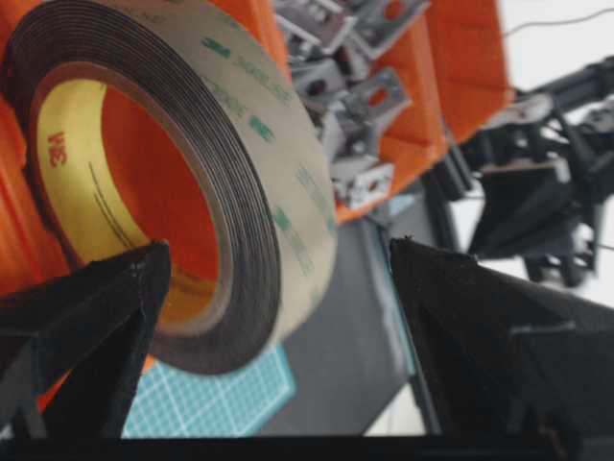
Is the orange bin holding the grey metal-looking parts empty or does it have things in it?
It has several grey parts in it.
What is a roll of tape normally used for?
Sticking or sealing things together
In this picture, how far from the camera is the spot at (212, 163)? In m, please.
0.146m
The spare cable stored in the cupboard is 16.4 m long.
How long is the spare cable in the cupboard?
16.4 m
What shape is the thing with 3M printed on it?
It is a round ring with a hole through the middle.
